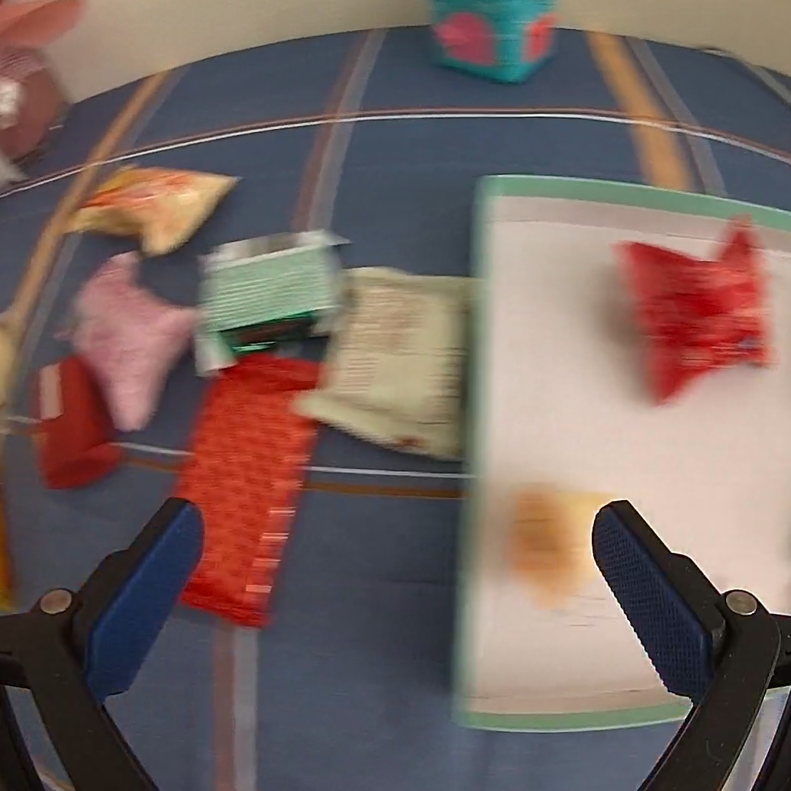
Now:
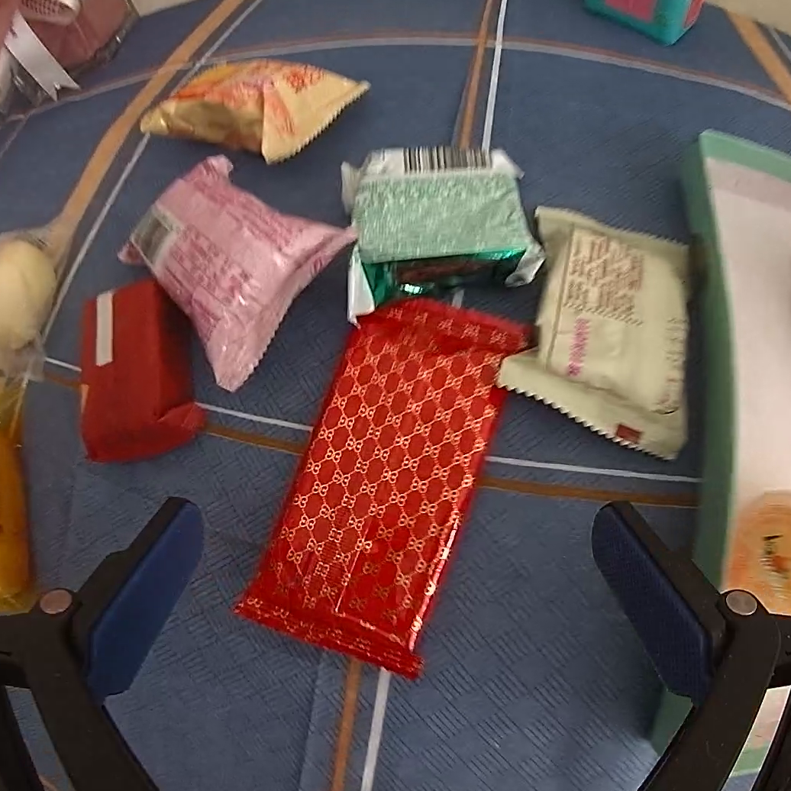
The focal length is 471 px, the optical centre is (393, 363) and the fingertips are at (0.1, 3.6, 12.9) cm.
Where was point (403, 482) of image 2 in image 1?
[245, 489]
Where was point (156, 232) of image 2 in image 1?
[79, 320]
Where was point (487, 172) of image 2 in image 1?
[296, 251]
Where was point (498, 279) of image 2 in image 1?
[311, 333]
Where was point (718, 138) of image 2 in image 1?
[505, 177]
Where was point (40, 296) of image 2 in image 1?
[6, 369]
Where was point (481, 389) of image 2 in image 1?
[295, 418]
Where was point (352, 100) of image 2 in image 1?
[227, 192]
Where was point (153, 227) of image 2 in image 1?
[77, 316]
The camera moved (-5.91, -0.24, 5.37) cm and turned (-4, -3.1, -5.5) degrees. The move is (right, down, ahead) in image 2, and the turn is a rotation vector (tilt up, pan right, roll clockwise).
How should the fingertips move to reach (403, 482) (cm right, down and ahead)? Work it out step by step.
In image 1: (245, 489)
Lens distortion: too large to triangulate
Estimated depth ≈ 13.6 cm
Right of the camera = (x − centre x) × depth / focal length = (403 − 393) × 13.6 / 471 = 0.3 cm
Down from the camera = (y − centre y) × depth / focal length = (482 − 363) × 13.6 / 471 = 3.4 cm
From the fingertips = (right, down, depth) − fingertips = (0.3, 3.4, 13.6) − (0.1, 3.6, 12.9) = (0.2, -0.2, 0.7) cm
Between the fingers? maybe
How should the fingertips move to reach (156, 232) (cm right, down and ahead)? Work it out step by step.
In image 1: (79, 320)
Lens distortion: too large to triangulate
Estimated depth ≈ 15.6 cm
Right of the camera ≈ -9.0 cm
Down from the camera ≈ -4.9 cm
From the fingertips = (right, down, depth) − fingertips = (-9.0, -4.9, 15.6) − (0.1, 3.6, 12.9) = (-9.1, -8.5, 2.7) cm
Between the fingers? no
